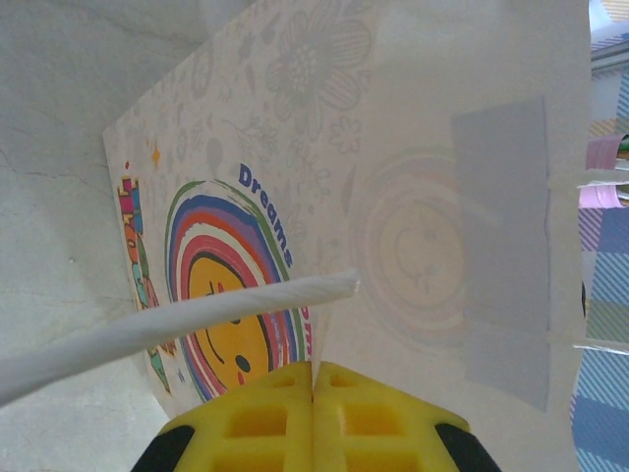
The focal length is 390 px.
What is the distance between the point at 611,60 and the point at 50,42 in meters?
0.93

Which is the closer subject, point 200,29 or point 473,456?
point 473,456

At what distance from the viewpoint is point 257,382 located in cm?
7.9

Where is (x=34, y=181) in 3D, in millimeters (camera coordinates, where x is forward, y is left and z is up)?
(260, 187, 38)

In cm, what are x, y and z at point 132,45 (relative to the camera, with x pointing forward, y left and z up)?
(29.2, 13.5, 14.6)

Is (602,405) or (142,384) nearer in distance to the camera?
(142,384)

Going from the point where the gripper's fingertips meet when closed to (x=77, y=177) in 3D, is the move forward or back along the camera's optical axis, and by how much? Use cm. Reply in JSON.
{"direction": "forward", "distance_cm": 18.2}

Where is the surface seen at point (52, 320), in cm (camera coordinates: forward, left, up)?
(27.1, 18.2, -5.9)

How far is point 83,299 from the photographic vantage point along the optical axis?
282 millimetres

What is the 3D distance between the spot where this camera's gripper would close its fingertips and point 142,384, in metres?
0.27

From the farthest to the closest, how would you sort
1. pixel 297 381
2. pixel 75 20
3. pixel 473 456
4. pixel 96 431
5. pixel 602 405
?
pixel 602 405
pixel 96 431
pixel 75 20
pixel 297 381
pixel 473 456

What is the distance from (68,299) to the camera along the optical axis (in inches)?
10.86

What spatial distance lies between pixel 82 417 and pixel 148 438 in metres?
0.06

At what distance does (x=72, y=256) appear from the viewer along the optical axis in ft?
0.91

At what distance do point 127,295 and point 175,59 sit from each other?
0.19 metres

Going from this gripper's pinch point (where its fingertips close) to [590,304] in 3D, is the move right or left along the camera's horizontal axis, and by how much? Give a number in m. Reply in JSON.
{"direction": "right", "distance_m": 0.518}

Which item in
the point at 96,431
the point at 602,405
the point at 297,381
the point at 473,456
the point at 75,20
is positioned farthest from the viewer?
the point at 602,405

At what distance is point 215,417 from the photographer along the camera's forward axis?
6.6 cm

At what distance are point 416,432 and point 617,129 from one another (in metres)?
0.91

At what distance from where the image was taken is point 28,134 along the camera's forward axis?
257mm

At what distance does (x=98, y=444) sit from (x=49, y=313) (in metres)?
0.11

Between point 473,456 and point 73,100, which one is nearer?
point 473,456

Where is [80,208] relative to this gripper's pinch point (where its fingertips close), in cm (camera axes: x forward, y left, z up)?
(18.5, 16.7, 5.6)

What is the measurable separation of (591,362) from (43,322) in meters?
0.82

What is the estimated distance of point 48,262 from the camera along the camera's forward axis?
268 mm

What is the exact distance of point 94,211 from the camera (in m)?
0.28

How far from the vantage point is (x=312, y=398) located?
0.234ft
